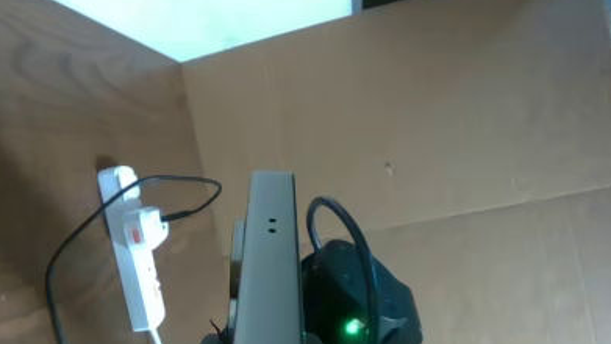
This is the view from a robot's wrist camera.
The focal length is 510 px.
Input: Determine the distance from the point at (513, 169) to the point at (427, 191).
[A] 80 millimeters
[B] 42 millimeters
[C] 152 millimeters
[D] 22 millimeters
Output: C
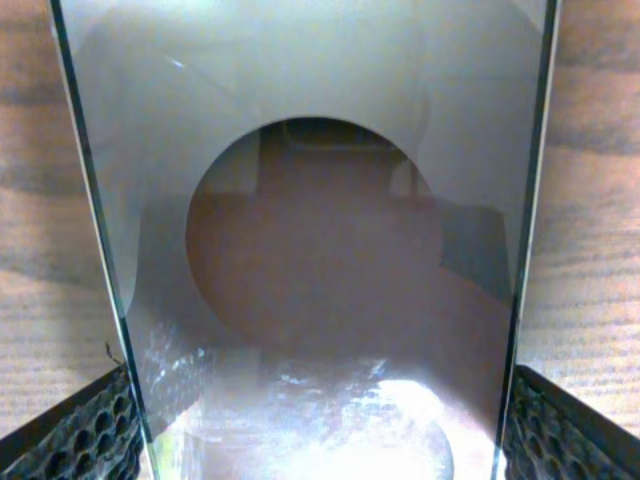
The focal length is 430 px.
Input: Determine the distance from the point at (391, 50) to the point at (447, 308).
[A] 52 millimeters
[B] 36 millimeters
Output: A
